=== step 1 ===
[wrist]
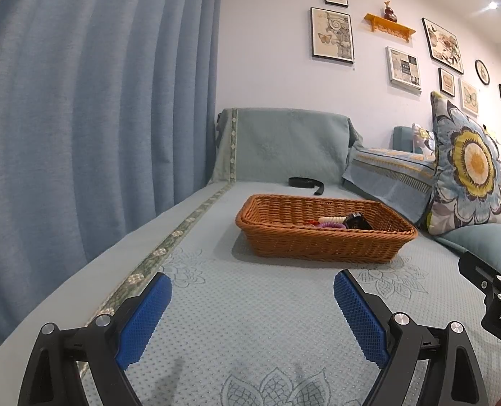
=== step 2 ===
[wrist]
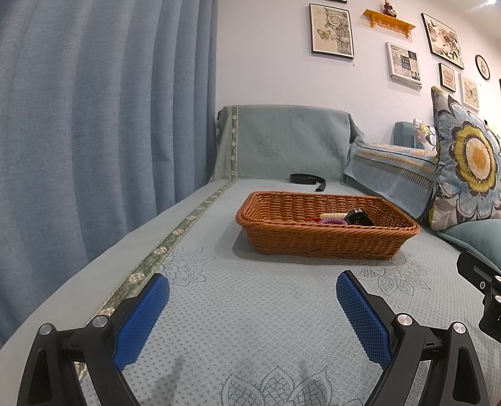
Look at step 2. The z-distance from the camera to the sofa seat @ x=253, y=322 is 20 cm.
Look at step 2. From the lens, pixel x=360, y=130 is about 132 cm away.
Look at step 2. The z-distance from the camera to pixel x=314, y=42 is 117 cm.
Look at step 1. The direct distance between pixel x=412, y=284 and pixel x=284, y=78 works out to 141 cm.
